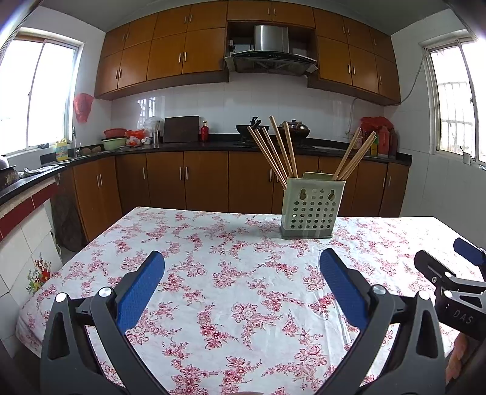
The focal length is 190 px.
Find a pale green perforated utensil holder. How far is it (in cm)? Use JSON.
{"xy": [313, 196], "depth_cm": 37.4}
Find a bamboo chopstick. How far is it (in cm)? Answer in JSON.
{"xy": [282, 147], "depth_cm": 34.6}
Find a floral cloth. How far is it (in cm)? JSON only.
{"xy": [242, 311], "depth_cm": 21.9}
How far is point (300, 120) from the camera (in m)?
1.864
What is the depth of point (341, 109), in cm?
178.7
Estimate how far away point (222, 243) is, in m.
0.386
